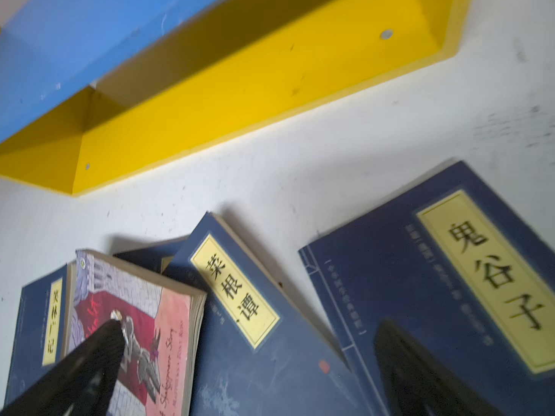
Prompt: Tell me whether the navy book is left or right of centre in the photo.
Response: Left.

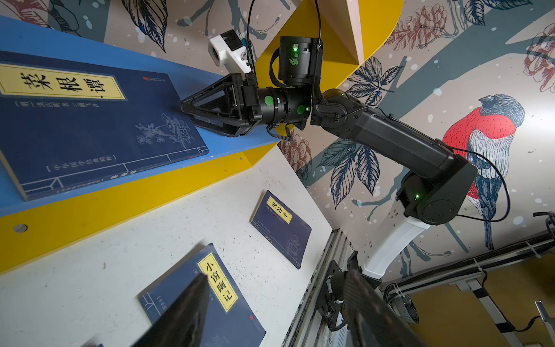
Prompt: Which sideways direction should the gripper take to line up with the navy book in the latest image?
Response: Left.

